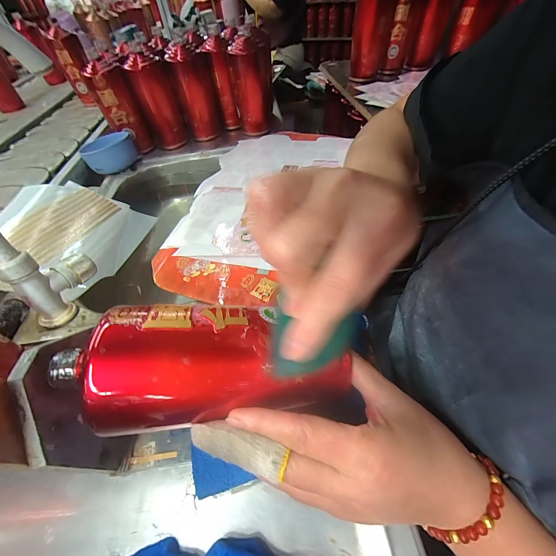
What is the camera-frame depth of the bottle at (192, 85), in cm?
61.0
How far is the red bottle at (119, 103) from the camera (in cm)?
56.7
